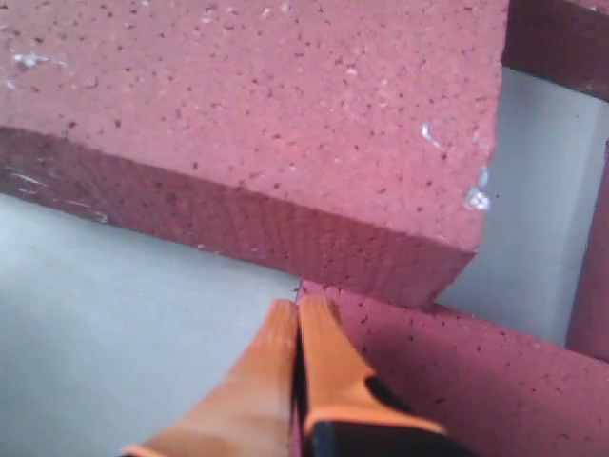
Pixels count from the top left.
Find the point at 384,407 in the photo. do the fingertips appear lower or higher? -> higher
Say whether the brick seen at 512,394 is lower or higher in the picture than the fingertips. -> lower
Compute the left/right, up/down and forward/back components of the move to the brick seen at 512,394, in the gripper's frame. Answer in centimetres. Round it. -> right: 7 centimetres / down: 3 centimetres / forward: 2 centimetres
